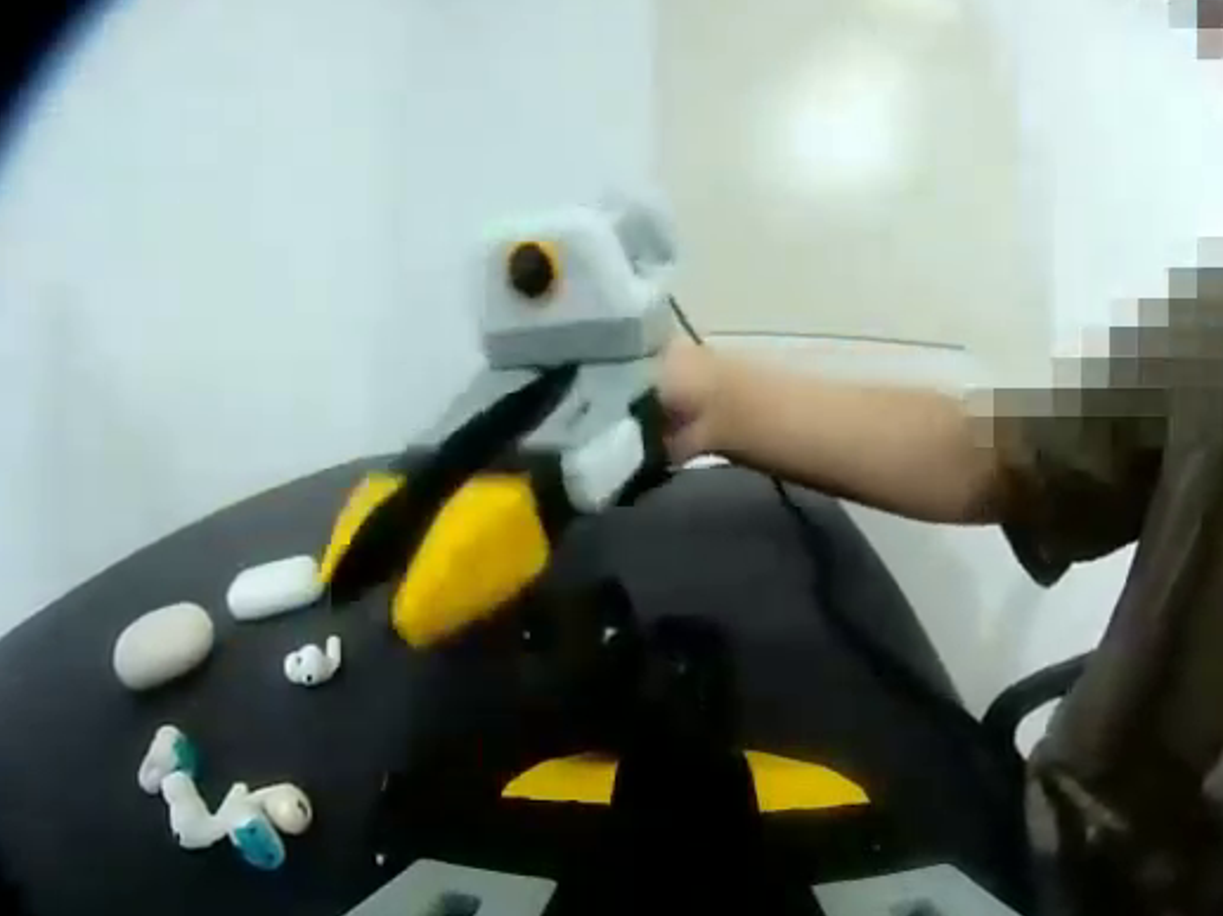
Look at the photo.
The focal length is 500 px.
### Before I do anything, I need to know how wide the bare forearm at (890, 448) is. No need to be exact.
Looks like 0.06m.

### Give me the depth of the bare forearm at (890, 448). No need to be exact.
Roughly 0.26m from the viewpoint.

